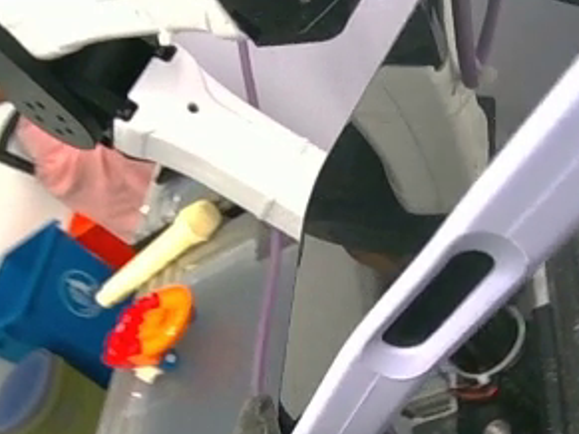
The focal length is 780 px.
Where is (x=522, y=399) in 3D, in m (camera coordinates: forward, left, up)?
(0.544, -0.168, -0.131)

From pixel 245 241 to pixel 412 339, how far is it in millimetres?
887

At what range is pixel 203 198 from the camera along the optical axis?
106.5 cm

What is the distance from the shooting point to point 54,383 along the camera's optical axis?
2249mm

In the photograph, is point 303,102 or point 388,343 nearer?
point 388,343

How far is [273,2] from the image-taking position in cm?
28.9

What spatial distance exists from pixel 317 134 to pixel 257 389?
0.277 metres

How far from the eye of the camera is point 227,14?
309 mm

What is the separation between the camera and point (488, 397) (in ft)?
1.849

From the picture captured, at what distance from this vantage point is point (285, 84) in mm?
811

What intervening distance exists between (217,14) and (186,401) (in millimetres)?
596

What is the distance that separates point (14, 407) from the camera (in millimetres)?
2272

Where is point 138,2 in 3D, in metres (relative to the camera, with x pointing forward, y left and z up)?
(0.374, 0.068, 0.096)

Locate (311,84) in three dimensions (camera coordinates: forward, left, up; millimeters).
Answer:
(808, -23, 131)

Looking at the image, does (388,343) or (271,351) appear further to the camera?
(271,351)

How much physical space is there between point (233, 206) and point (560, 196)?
986mm

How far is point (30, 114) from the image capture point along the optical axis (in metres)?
0.503

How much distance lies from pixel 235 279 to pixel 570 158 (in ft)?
2.874

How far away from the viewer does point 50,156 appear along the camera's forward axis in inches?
56.81

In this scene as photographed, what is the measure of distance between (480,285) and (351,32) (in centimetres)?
70.1
